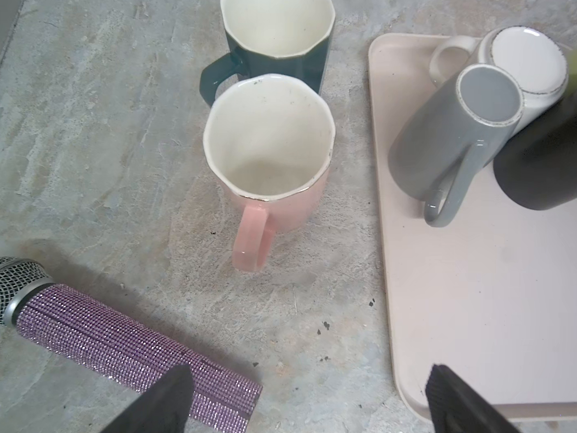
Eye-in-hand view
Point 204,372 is 3 cm above the work surface.
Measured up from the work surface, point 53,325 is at 4 cm.
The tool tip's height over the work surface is 16 cm.
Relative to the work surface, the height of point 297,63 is 11 cm.
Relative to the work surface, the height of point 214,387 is 3 cm.
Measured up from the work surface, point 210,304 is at 0 cm.
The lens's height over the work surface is 26 cm.
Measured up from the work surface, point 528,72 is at 8 cm.
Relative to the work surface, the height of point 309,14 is 10 cm.
